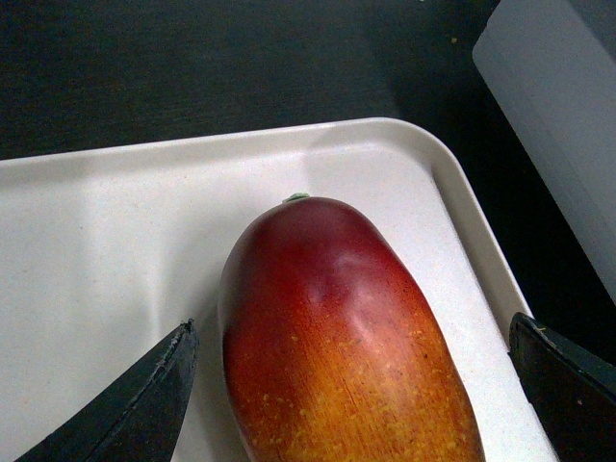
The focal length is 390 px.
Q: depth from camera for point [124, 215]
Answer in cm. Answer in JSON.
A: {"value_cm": 15.5}
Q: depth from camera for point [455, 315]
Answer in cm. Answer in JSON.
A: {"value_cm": 15.3}
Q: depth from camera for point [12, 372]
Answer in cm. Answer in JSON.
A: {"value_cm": 12.7}
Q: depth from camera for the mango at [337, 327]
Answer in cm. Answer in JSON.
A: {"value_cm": 8.9}
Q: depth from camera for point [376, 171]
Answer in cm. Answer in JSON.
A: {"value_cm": 17.7}
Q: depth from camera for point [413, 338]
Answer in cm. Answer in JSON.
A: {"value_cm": 9.2}
